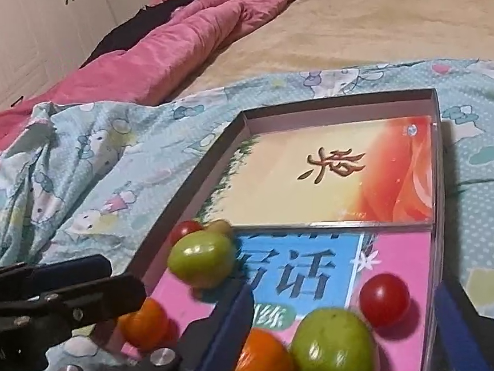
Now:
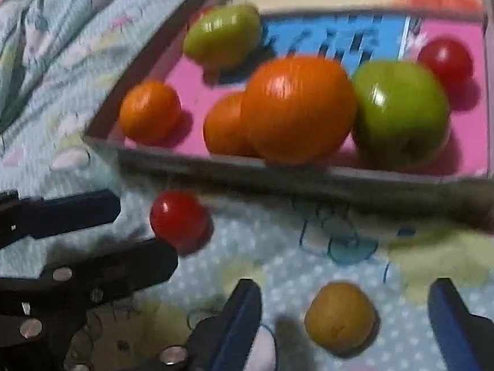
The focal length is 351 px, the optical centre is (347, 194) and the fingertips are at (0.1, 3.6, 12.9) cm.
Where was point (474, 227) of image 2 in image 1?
out of view
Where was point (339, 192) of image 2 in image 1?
out of view
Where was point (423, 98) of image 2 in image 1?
[347, 361]
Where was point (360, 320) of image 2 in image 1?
out of view
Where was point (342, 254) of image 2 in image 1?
out of view
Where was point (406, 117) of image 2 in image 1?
out of view
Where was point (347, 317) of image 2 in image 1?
out of view
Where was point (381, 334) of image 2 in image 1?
out of view
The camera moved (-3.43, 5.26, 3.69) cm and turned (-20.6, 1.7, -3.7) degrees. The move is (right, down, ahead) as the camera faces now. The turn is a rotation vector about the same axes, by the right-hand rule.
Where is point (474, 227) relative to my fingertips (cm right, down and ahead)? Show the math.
Same point in image 1: out of view, so can't triangulate
Depth ≈ 12.7 cm
Right of the camera ≈ 4.8 cm
Down from the camera ≈ 1.2 cm
From the fingertips = (right, down, depth) - fingertips = (4.8, 1.2, 12.7) - (0.1, 3.6, 12.9) = (4.7, -2.4, -0.2) cm
Between the fingers? no
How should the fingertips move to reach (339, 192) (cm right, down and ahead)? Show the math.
Same point in image 1: out of view, so can't triangulate
Depth ≈ 13.3 cm
Right of the camera = (x - centre x) · depth / focal length = (339 - 347) · 13.3 / 351 = -0.3 cm
Down from the camera = (y - centre y) · depth / focal length = (192 - 194) · 13.3 / 351 = -0.1 cm
From the fingertips = (right, down, depth) - fingertips = (-0.3, -0.1, 13.3) - (0.1, 3.6, 12.9) = (-0.4, -3.7, 0.4) cm
Between the fingers? no
